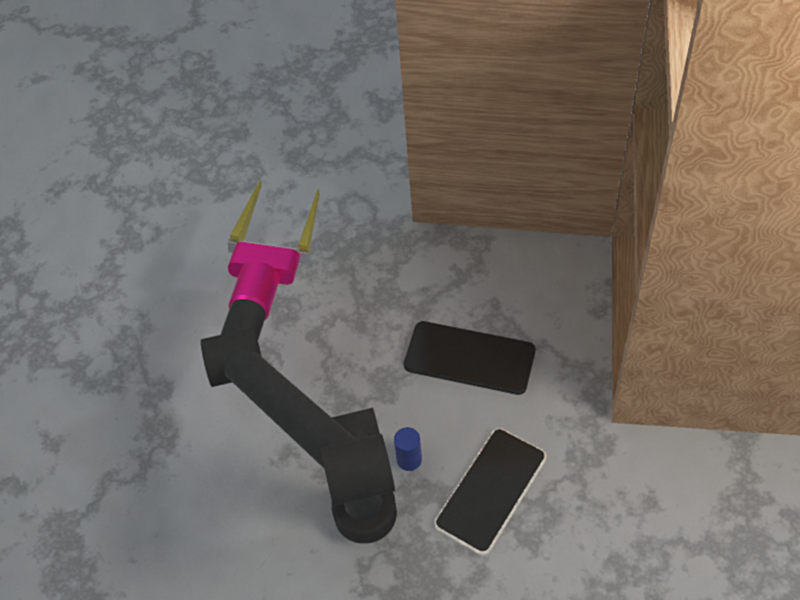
How much distance separates the camera from the cylinder at 408,448?
About 1.26 meters.

What's the distance to the phone at 470,357 from the camera position?
About 1.37 meters.

Can you tell how far the spot at pixel 421,244 is from the camera?
About 1.49 meters.

For this image, determine the depth of the spot at pixel 614,321.
About 1.38 meters.

I want to know how far the spot at pixel 751,57 is from the camera.
About 0.83 meters.

